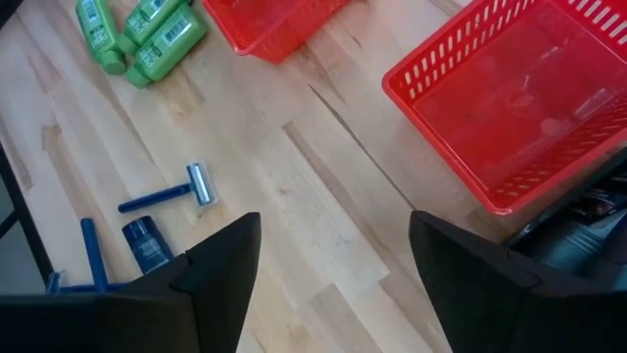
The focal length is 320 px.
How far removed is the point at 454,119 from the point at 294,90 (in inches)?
5.44

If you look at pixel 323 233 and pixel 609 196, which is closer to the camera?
pixel 609 196

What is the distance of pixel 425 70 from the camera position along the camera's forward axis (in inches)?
8.79

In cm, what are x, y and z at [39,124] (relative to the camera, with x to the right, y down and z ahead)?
(-35.1, -6.5, 40.4)

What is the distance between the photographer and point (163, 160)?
33.2 centimetres

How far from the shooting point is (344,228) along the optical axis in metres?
0.262

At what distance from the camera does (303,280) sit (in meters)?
0.269

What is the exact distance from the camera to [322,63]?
0.930ft

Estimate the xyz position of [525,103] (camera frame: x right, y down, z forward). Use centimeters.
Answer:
(15.3, -5.1, 22.6)

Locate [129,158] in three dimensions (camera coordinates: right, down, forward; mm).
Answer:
(-201, -18, 348)

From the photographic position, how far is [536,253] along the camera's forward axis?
0.614 ft

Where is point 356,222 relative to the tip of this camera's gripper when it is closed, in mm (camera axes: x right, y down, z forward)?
(25, 20, 150)

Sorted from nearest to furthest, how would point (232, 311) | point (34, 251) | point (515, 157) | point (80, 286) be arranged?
point (232, 311) < point (515, 157) < point (80, 286) < point (34, 251)

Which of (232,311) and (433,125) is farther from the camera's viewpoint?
(433,125)

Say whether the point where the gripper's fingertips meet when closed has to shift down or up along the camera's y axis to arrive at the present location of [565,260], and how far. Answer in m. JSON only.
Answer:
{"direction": "down", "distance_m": 0.029}

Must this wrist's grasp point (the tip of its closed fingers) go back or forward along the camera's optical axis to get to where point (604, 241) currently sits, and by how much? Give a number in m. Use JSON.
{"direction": "forward", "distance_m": 0.047}

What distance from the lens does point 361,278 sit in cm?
25.4

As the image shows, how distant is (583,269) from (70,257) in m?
0.461

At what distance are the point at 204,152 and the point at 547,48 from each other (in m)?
0.298

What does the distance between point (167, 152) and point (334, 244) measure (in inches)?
7.90

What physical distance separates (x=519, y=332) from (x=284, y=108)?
0.847 feet

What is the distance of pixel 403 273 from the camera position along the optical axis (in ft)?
0.800

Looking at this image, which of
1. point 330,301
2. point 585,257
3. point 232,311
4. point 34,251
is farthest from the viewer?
point 34,251

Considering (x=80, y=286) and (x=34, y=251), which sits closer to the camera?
(x=80, y=286)

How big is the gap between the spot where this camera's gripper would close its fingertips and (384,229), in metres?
0.152

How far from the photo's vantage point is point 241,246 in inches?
3.26

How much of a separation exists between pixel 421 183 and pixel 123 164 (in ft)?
1.023
